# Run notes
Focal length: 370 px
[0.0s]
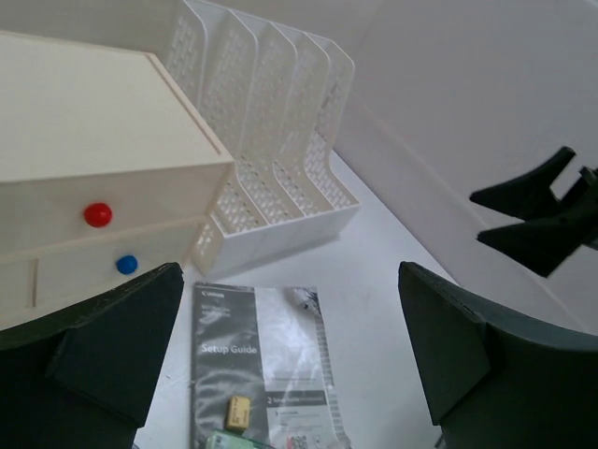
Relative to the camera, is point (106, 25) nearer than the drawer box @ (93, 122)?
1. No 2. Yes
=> 1
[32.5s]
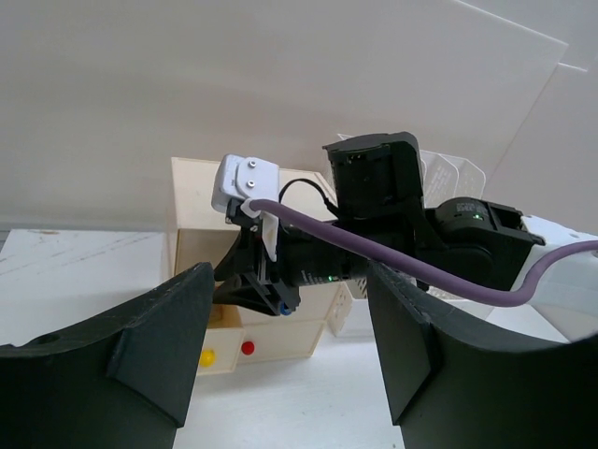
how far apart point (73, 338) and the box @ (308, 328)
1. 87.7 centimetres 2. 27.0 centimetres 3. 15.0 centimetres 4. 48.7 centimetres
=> 4
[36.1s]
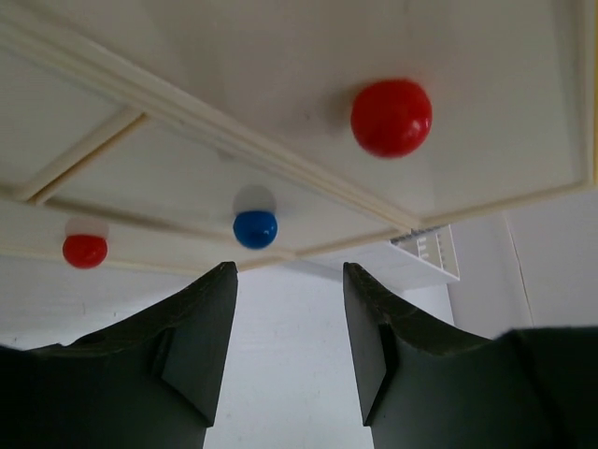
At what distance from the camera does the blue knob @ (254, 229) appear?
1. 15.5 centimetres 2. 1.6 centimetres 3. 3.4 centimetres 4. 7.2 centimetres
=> 1
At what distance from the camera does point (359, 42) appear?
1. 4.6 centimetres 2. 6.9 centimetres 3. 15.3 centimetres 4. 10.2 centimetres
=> 2
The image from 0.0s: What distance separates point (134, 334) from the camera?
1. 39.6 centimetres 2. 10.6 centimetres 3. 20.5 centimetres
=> 2
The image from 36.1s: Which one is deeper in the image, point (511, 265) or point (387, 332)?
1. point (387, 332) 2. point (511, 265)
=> 2
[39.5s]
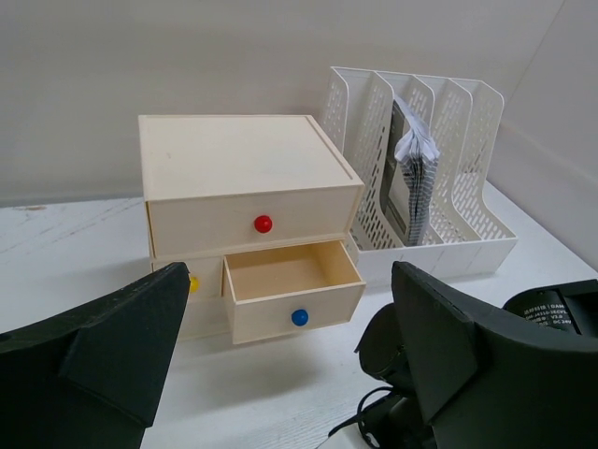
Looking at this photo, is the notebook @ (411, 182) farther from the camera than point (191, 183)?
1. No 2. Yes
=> 2
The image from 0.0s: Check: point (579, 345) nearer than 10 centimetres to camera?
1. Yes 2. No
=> 1
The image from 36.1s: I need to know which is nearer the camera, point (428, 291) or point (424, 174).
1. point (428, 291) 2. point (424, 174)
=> 2
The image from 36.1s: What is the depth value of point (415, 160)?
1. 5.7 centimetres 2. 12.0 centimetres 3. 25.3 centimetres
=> 2
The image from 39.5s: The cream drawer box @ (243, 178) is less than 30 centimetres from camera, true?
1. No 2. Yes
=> 1
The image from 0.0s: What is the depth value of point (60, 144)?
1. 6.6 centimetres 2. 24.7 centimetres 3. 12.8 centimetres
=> 2
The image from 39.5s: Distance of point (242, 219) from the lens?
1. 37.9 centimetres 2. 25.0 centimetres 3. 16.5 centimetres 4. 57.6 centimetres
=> 1
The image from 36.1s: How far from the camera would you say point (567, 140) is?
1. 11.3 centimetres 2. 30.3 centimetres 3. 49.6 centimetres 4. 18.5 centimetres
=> 1
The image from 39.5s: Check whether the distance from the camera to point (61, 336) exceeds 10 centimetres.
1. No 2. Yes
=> 1
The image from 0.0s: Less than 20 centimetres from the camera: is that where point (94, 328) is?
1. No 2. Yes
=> 2
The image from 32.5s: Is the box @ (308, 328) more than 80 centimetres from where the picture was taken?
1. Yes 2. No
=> 2
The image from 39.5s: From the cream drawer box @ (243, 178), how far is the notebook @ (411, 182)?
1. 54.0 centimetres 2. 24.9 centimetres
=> 2
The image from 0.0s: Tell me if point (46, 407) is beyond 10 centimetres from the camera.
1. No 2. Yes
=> 1
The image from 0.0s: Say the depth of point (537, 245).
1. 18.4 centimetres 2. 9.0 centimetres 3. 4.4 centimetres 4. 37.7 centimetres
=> 4
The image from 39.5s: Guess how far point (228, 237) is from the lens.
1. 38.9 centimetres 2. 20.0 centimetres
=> 1
